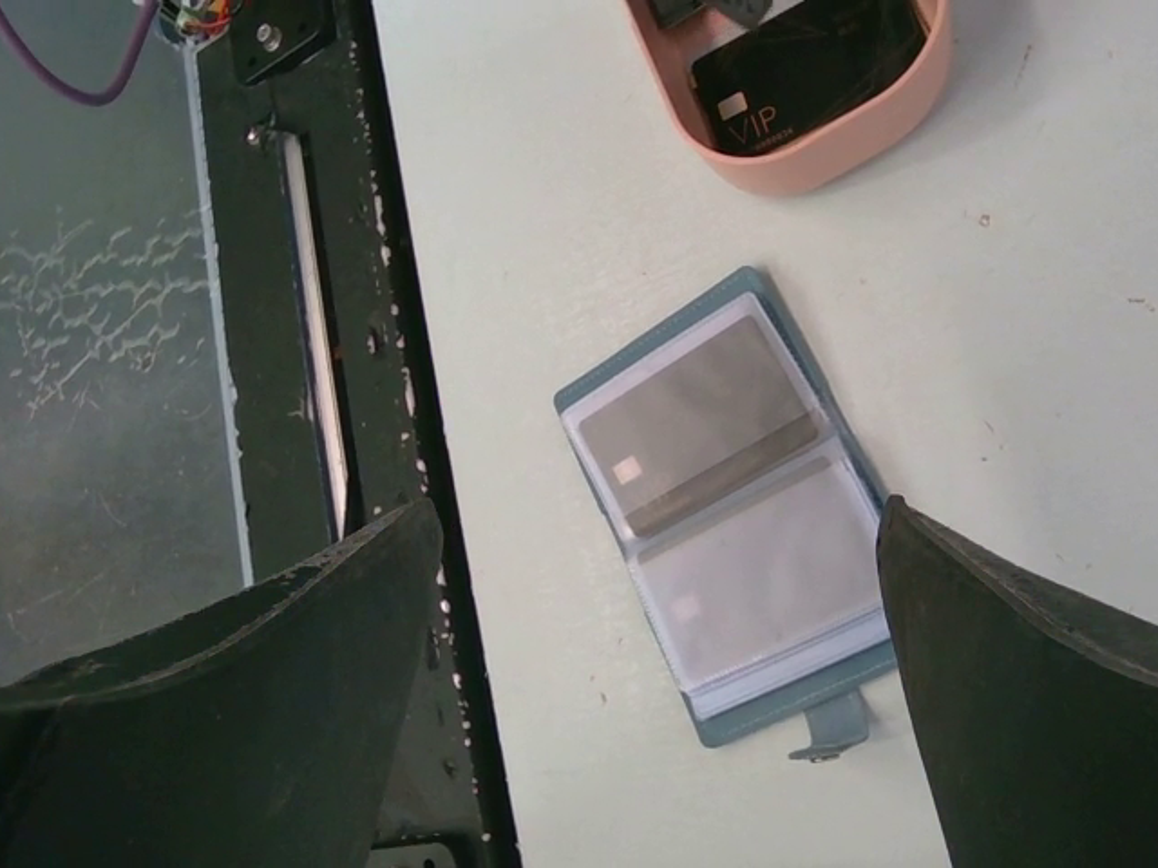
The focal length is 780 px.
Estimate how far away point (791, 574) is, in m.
0.283
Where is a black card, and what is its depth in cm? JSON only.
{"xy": [798, 71], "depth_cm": 30.2}
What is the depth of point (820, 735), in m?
0.279
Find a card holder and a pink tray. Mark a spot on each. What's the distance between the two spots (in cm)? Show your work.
Card holder: at (733, 487), depth ≈ 29.5 cm
Pink tray: at (793, 170), depth ≈ 28.8 cm
Gap across the image ≈ 11.9 cm
Depth gap = 29.5 − 28.8 = 0.7 cm
Total distance = √(gap across the image² + depth gap²) = √(11.9² + 0.7²) = 11.9 cm
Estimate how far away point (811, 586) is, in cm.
27.9
